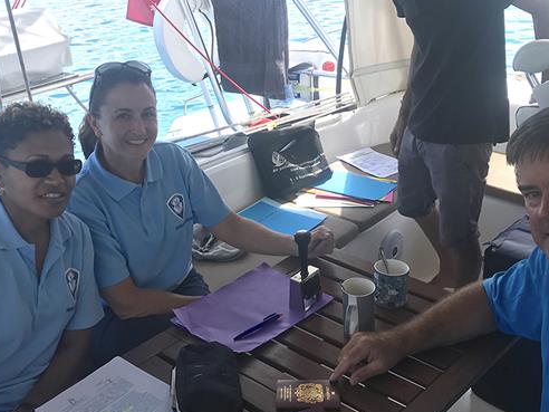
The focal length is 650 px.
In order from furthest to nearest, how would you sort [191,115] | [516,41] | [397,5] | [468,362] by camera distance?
[516,41], [191,115], [397,5], [468,362]

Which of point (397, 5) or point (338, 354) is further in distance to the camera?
point (397, 5)

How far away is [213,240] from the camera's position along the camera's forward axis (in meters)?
2.63

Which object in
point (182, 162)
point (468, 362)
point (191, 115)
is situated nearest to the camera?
point (468, 362)

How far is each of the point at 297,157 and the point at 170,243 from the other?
1.22 metres

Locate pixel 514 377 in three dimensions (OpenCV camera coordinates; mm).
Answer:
(758, 539, 2086)

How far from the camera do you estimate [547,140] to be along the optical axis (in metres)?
1.08

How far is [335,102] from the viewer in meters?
3.60

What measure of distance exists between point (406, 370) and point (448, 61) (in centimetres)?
114

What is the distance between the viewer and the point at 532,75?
2.29 meters

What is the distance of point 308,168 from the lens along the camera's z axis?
3.05 meters

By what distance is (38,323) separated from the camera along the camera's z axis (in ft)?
4.93

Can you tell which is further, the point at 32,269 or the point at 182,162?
the point at 182,162

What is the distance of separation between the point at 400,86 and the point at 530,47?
178 centimetres

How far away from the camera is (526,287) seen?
4.35ft

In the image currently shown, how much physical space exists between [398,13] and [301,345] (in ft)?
4.70

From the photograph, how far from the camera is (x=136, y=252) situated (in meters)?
1.86

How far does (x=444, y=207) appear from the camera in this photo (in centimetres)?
230

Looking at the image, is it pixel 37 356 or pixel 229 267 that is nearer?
pixel 37 356

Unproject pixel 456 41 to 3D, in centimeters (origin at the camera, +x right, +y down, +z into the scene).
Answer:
(59, -53, 207)

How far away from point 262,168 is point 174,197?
1.08 metres

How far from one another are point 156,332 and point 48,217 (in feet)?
1.82

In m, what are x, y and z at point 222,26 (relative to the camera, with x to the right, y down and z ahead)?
(-0.30, -1.03, 3.67)
